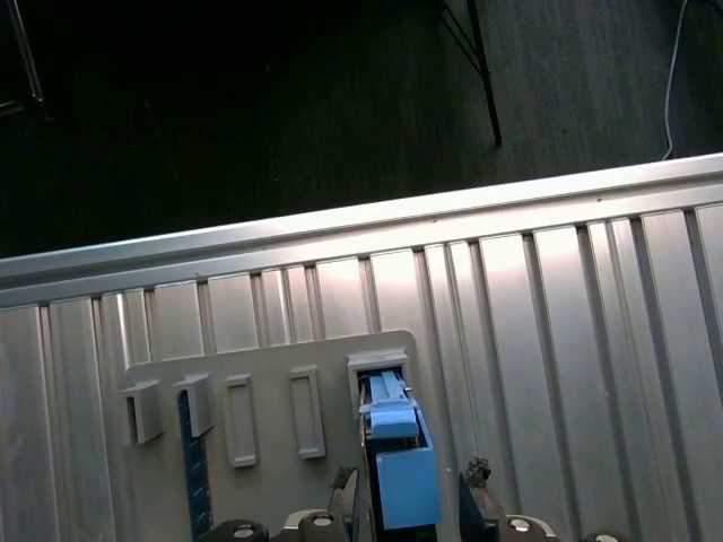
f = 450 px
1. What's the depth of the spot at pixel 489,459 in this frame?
The depth is 31.3 cm.
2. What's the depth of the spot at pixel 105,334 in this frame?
The depth is 31.2 cm.
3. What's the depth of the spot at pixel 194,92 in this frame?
The depth is 109.3 cm.
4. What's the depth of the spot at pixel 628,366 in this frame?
The depth is 31.5 cm.
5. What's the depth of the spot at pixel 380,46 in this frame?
The depth is 108.4 cm.
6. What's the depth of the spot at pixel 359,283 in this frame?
The depth is 31.6 cm.
